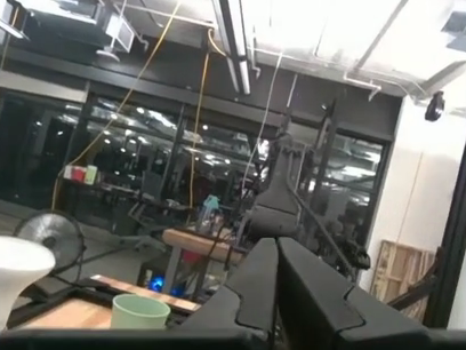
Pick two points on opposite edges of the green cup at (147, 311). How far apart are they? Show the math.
Actual size ≈ 8.0 cm
Opposite edges: (112, 311), (169, 311)
Size in the image = 169 - 112 = 57 px
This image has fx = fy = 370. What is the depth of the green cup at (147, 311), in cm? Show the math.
Distance from the camera = focal length · actual size / size in the image = 370 · 8.0 / 57 = 51.9 cm
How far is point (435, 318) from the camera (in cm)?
72.6
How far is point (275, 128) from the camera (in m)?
4.628
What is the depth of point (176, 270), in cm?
201.0
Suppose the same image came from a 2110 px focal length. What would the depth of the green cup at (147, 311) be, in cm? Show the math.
Distance from the camera = focal length · actual size / size in the image = 2110 · 8.0 / 57 = 296.1 cm
